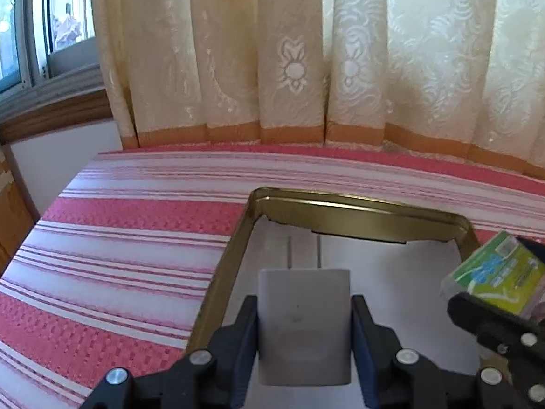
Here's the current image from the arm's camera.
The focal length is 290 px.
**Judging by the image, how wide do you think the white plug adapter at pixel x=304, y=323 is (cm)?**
approximately 3.5 cm

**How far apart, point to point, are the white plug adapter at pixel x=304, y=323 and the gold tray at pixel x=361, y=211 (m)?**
approximately 0.160 m

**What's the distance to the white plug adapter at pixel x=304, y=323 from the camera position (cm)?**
approximately 10.3 cm

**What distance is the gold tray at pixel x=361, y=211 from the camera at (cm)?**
approximately 24.5 cm

